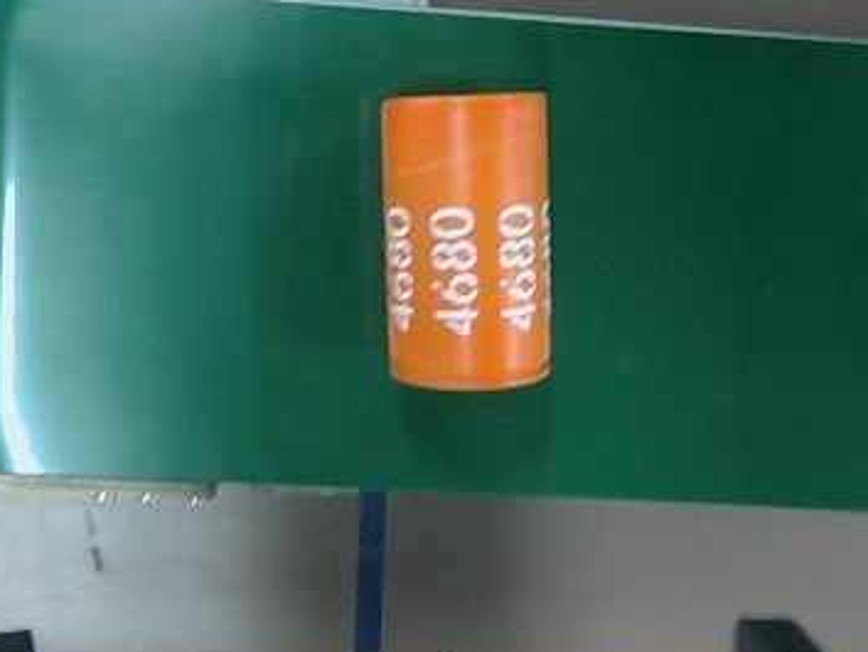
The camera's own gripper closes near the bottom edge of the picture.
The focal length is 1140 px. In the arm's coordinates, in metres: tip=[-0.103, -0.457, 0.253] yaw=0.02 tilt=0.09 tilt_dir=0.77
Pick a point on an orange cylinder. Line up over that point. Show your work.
Orange cylinder: at (468, 247)
Spot straight below the gripper: (294, 398)
Offset right in the image ≈ 0.046 m
Offset up in the image ≈ 0.046 m
Image right, in the arm's axes = (cos(yaw), sin(yaw)) = (cos(0.02), sin(0.02)) = (1.000, 0.020)
Image up, in the arm's axes = (-sin(yaw), cos(yaw)) = (-0.020, 1.000)
Move = offset right * image right + offset up * image up = 0.046 * (1.000, 0.020) + 0.046 * (-0.020, 1.000) = (0.045, 0.047) m
New position = tip + move = (-0.103, -0.457) + (0.045, 0.047) = (-0.058, -0.410) m
Length of the move = sqrt(0.045^2 + 0.047^2) = 0.065 m
Lined up before moving (within 0.02 m)? 0.065 >= 0.02, so no
